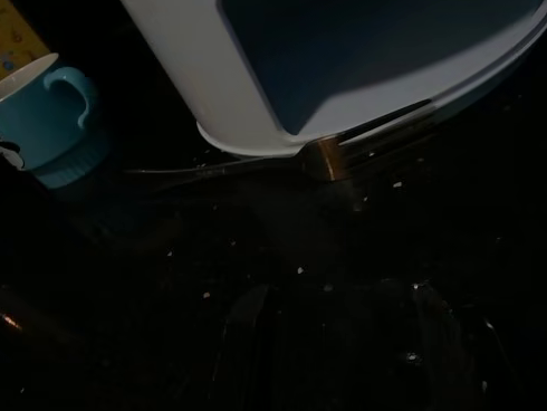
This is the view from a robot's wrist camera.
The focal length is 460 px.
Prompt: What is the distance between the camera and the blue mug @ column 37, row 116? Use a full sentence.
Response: The distance between the lens and the blue mug @ column 37, row 116 is 327 mm.

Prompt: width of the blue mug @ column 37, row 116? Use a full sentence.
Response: A gripper closing on the blue mug @ column 37, row 116 needs an opening of about 104 mm.

